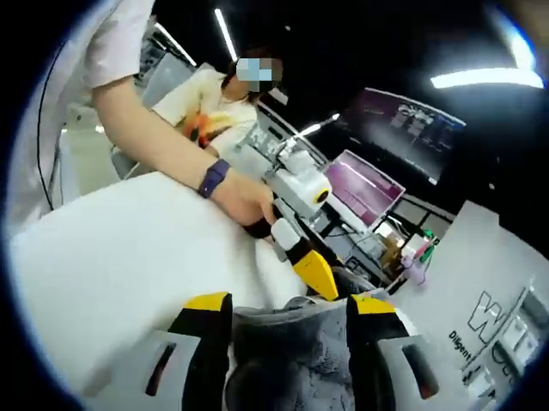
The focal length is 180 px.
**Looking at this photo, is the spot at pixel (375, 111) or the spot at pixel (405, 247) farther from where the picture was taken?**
The spot at pixel (405, 247)

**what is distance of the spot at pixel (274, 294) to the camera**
19.1 cm

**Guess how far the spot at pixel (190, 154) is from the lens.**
24.6 cm

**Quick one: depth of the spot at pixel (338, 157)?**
82.4 cm

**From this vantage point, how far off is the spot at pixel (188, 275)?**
12.8 cm

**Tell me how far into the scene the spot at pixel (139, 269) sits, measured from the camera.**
9.5 cm

